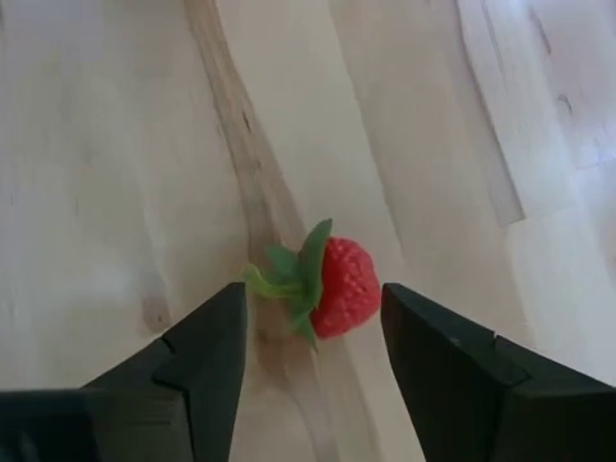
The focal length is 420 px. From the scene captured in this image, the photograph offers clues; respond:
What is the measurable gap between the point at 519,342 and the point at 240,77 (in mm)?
149

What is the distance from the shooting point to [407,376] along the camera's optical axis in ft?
0.307

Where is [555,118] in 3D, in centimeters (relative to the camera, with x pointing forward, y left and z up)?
(18.2, -10.4, 4.8)

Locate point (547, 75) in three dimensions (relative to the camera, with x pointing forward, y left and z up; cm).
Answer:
(18.3, -10.2, 6.7)

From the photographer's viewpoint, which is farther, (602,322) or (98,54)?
(602,322)

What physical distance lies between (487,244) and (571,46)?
0.322 ft

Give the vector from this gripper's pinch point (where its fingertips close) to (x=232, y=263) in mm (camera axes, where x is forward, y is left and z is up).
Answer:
(39, 32, 7)

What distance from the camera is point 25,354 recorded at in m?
0.132

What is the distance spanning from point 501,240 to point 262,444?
12.0 cm

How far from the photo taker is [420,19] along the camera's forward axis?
0.173 meters

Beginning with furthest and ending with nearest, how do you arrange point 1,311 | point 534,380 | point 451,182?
point 451,182, point 1,311, point 534,380

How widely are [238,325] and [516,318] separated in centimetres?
12.9

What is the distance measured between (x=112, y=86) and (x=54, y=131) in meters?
0.025

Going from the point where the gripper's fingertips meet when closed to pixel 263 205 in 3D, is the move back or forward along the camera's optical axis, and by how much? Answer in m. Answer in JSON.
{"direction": "forward", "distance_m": 0.043}

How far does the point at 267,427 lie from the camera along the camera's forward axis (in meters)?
0.148

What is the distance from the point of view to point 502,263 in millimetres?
170

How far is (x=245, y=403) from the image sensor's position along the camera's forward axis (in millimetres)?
145

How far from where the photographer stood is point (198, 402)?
0.061 meters

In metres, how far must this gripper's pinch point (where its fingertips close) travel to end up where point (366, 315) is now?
0.027

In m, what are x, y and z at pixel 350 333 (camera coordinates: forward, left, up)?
(0.153, -0.015, -0.037)

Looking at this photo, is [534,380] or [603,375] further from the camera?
[603,375]

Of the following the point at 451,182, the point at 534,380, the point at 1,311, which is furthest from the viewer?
the point at 451,182

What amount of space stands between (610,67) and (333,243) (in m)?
0.158

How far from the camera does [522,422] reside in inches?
2.29

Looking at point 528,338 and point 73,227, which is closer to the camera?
point 73,227

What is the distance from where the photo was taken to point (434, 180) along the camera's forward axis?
0.547 ft

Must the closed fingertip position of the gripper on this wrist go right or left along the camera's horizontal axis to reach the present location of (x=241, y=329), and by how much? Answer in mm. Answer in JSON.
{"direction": "left", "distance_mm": 19}
